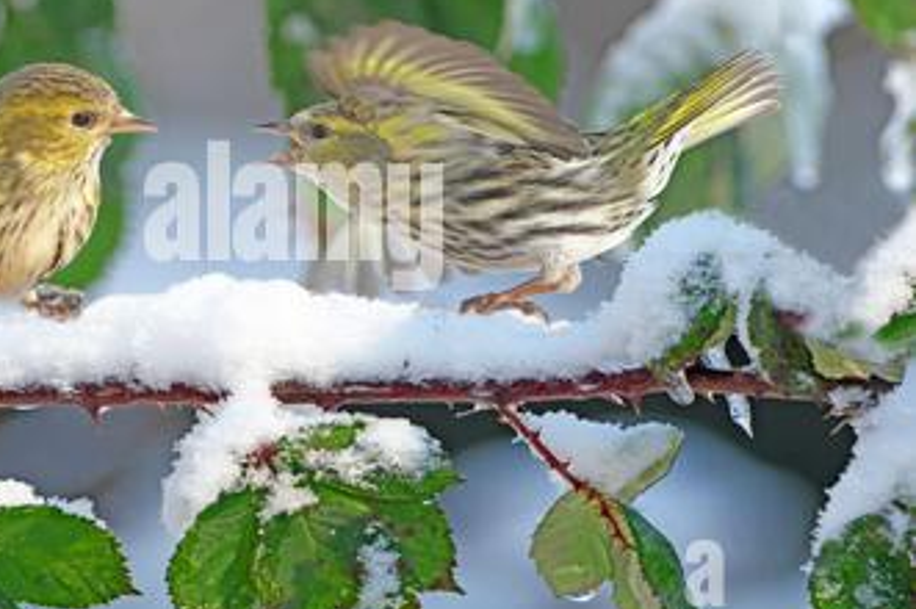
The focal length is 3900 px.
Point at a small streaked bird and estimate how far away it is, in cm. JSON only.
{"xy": [499, 150], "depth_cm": 86.8}
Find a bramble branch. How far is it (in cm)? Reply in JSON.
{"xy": [366, 394], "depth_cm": 77.1}
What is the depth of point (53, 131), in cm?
82.0
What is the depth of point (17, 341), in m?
0.78
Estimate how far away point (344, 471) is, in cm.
77.0
